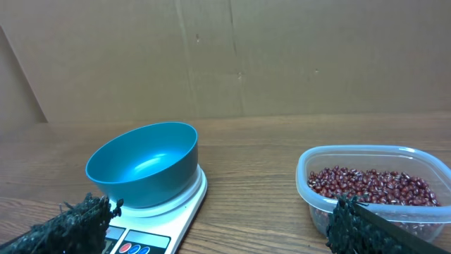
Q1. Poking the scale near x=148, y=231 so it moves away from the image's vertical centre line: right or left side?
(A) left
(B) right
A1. B

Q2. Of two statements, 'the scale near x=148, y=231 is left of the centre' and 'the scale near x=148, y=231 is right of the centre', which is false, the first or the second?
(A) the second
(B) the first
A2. A

